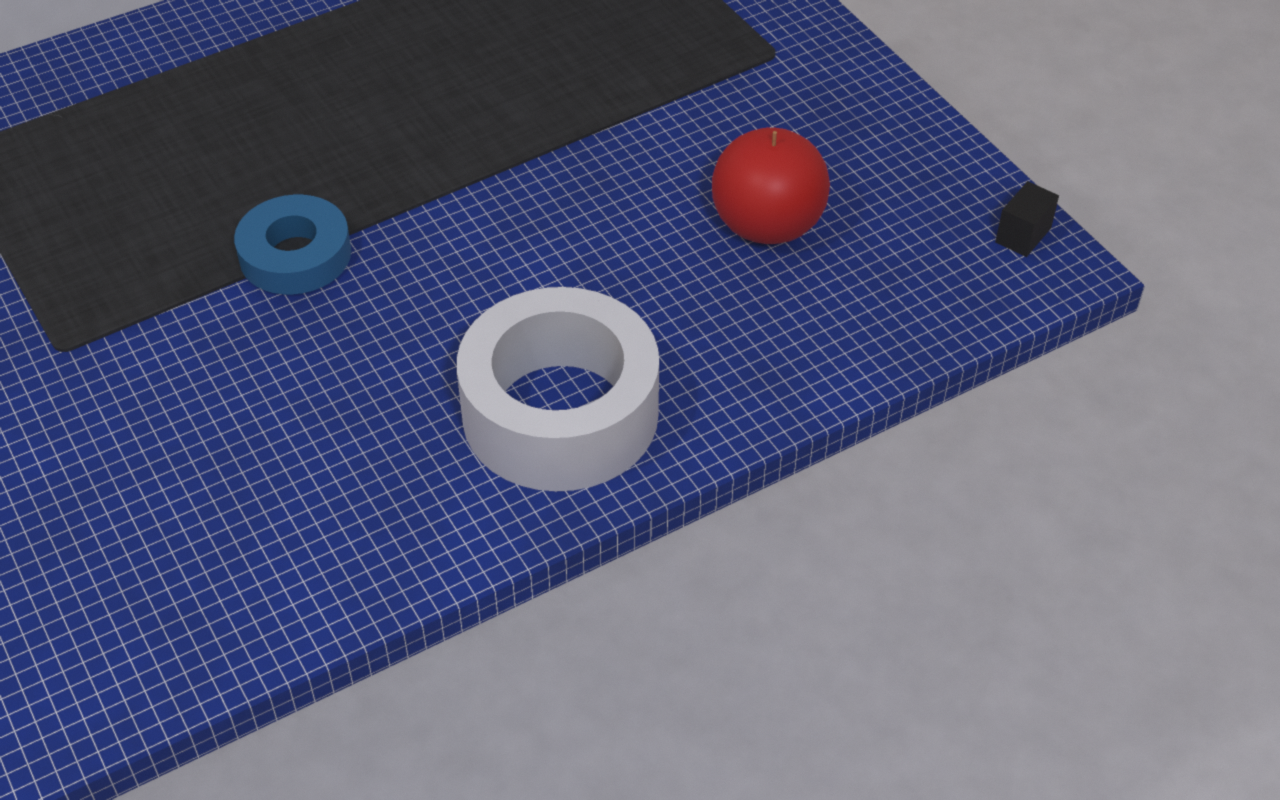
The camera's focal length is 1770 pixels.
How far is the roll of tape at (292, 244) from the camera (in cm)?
109.0
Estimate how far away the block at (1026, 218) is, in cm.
112.9
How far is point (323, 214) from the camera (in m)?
1.128
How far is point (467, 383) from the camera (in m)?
1.001
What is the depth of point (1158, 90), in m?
2.406
